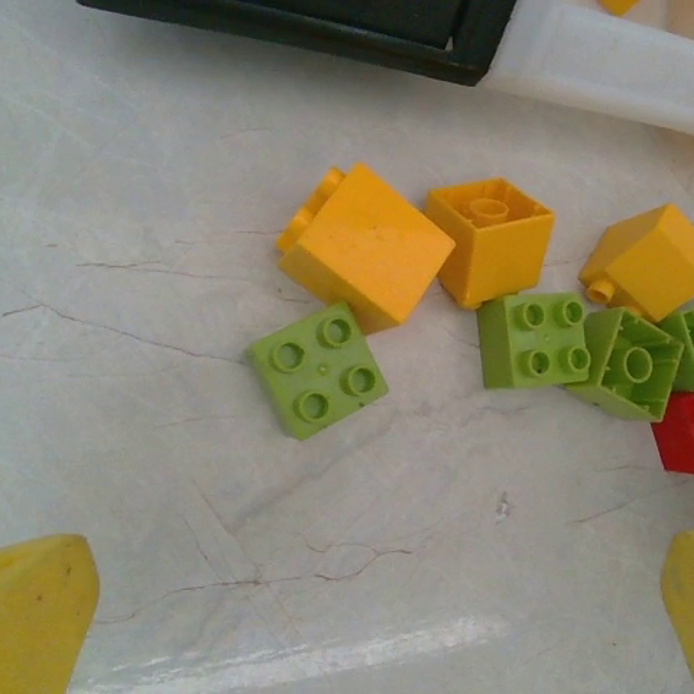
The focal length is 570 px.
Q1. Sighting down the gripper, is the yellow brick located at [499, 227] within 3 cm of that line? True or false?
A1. False.

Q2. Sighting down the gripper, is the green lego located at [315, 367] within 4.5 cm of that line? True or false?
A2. True.

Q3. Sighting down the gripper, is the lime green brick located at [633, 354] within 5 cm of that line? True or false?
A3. False.

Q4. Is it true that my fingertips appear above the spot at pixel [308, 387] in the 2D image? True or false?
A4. False.

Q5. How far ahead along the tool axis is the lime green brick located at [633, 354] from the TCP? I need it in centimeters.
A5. 11.8 cm.

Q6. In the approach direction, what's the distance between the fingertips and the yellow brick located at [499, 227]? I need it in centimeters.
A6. 10.8 cm.

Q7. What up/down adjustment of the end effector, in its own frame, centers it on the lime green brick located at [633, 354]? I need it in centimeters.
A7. Down: 2.1 cm.

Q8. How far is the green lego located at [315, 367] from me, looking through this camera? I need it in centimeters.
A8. 16.7 cm.

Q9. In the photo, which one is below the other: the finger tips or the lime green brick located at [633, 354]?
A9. The finger tips.

